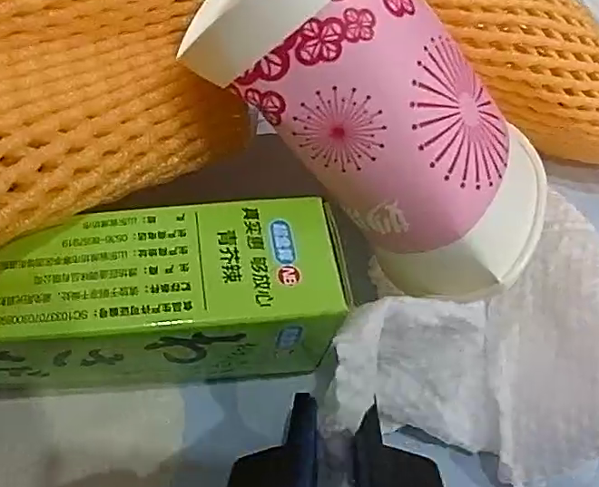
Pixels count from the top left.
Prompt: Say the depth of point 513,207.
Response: 0.120 metres

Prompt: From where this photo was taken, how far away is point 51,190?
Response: 0.099 metres

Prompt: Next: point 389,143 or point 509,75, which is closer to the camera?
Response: point 389,143

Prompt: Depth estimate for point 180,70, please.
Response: 0.123 metres

